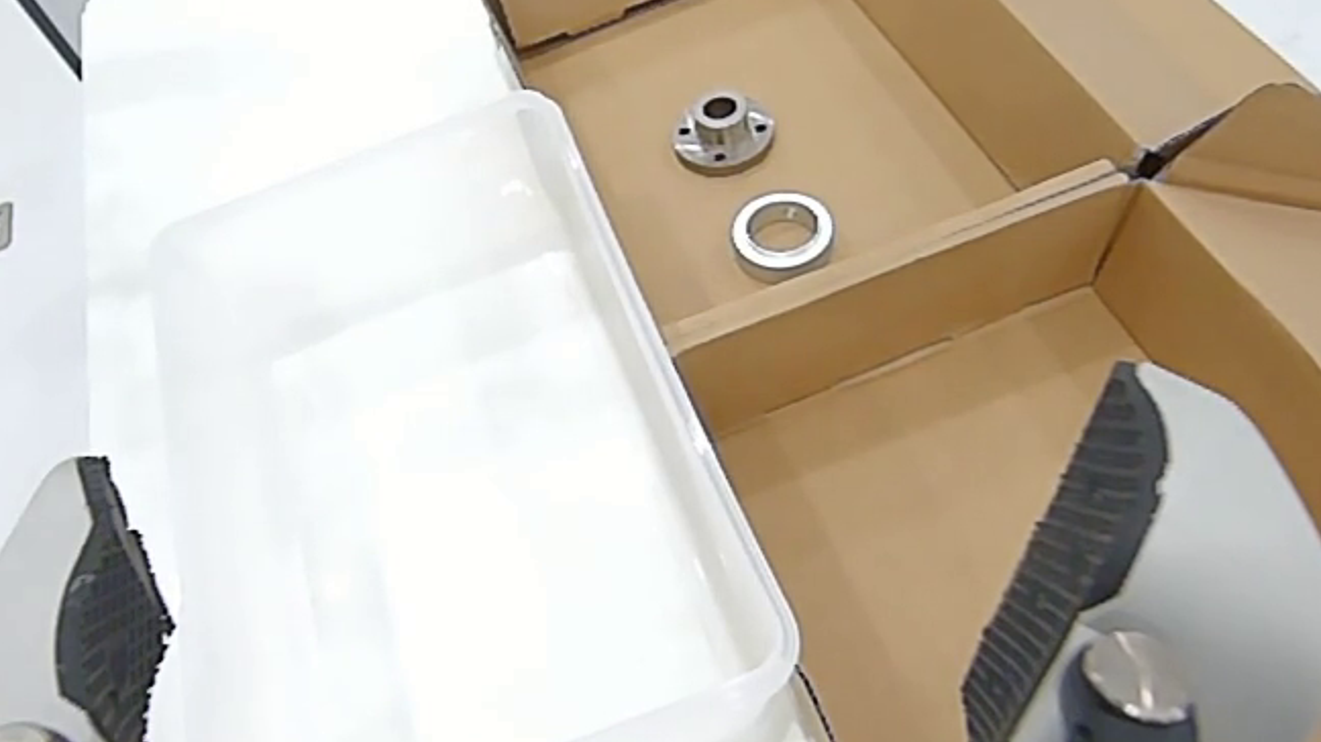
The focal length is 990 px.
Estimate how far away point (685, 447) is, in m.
0.341
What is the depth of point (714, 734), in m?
0.328
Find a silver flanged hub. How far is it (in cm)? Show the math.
Position in the image: (726, 129)
Edges: (673, 133), (773, 133)
Size in the image = 773 − 673 = 100 px
Actual size ≈ 5.4 cm
Depth = focal length × actual size ÷ size in the image = 990 × 5.4 ÷ 100 = 53.5 cm
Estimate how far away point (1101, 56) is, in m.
0.475
